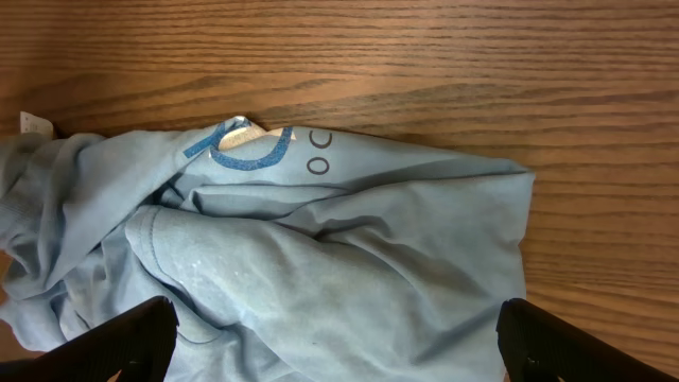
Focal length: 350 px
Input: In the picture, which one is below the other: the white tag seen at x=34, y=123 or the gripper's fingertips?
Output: the gripper's fingertips
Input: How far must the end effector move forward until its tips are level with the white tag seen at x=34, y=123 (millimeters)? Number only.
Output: 189
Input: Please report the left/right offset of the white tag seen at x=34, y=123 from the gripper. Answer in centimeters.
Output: left 23.6
